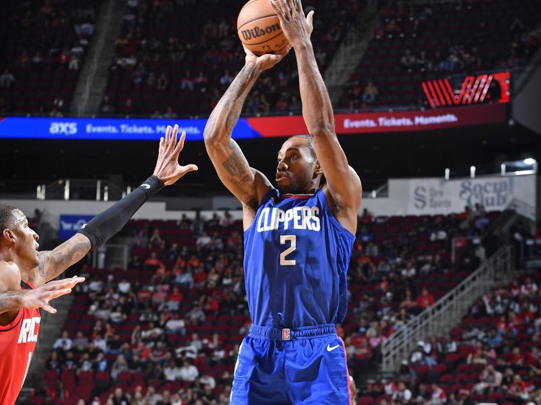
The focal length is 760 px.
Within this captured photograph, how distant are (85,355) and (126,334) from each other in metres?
1.36

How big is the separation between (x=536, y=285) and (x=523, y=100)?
5.53 meters

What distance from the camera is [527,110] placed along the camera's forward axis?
20.5m

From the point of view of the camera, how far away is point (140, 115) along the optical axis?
73.0 ft

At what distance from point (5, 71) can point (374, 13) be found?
12.8 meters

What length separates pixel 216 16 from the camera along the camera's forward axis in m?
27.1

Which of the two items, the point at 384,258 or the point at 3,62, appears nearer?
the point at 384,258

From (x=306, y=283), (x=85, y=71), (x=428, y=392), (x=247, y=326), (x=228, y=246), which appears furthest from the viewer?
(x=85, y=71)

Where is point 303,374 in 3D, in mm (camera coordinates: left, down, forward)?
(-170, 877, 3852)

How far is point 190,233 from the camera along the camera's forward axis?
2211 centimetres

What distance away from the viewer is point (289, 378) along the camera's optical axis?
3.87 meters

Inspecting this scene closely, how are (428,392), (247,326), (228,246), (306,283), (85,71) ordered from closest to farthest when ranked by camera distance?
(306,283)
(428,392)
(247,326)
(228,246)
(85,71)

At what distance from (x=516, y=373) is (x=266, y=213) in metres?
11.4

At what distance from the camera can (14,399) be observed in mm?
3789

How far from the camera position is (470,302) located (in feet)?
60.5

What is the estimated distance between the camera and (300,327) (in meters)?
3.97

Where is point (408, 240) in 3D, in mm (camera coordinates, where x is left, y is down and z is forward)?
(-3744, 1040, 20656)

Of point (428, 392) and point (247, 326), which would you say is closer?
point (428, 392)

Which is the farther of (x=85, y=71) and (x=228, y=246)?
(x=85, y=71)

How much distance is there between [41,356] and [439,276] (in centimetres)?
1004

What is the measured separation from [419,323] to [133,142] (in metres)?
10.4

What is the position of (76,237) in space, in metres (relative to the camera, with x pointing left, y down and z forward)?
(1.13, 0.21, 4.40)

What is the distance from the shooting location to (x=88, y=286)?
2019 cm
